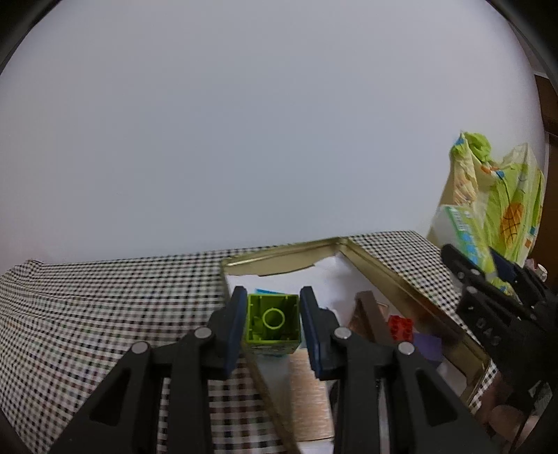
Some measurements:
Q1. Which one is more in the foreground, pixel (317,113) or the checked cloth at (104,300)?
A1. the checked cloth at (104,300)

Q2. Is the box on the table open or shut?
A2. The box is open at the top, so the things inside can be seen.

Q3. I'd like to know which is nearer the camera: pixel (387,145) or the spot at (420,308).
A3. the spot at (420,308)

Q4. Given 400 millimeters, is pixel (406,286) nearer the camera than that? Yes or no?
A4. yes

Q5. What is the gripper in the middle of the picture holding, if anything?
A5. It seems to have a small green, squarish object with a dark middle between its fingers.

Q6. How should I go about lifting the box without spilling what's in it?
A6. Hold both sides and keep it level.

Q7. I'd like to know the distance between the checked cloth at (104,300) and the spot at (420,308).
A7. approximately 415 millimeters

